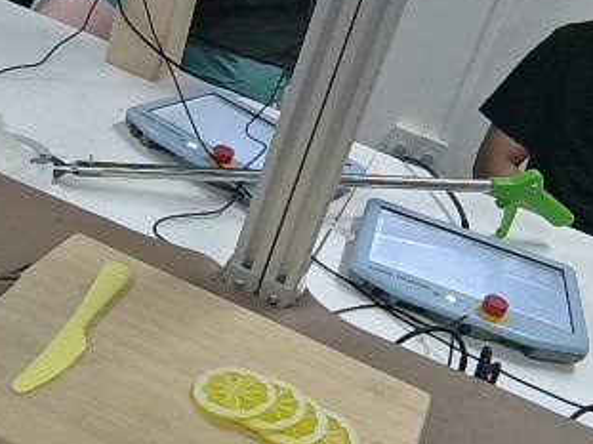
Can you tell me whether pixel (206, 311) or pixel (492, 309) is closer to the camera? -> pixel (206, 311)
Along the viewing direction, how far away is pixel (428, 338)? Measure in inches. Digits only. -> 39.0
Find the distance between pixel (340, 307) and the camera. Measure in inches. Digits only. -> 39.6
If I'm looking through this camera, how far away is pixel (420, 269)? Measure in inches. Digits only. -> 42.7
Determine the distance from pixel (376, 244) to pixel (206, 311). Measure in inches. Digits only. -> 17.2
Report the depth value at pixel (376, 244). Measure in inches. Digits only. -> 43.7
